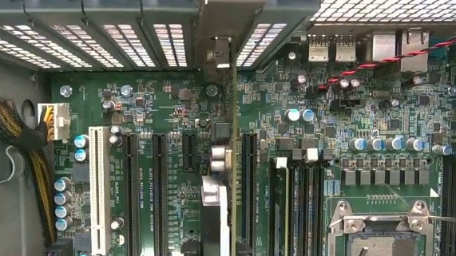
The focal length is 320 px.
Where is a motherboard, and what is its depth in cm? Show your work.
Pixel: (341, 193)
Opposite edges: (55, 188), (443, 188)
Apparent size = 443 − 55 = 388 px
True size ≈ 27.3 cm
Depth = focal length × true size / apparent size = 320 × 27.3 / 388 = 22.5 cm
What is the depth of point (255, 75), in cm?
21.8
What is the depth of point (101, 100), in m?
0.22
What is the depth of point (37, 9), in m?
0.11
